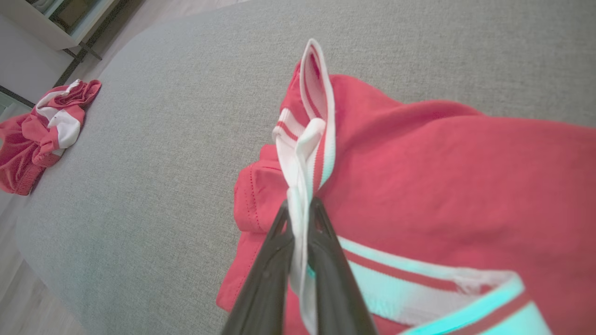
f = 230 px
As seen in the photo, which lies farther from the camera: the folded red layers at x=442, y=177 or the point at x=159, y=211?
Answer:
That's the point at x=159, y=211.
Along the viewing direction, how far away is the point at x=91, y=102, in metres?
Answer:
Looks like 0.383 metres.
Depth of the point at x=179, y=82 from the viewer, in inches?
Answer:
Close to 11.0 inches.
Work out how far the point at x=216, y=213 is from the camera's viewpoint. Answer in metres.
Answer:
Around 0.188 metres.
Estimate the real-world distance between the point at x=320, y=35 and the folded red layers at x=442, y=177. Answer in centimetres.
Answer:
Around 18.2 centimetres, point to point.
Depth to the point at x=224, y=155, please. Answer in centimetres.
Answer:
The depth is 20.5 centimetres.
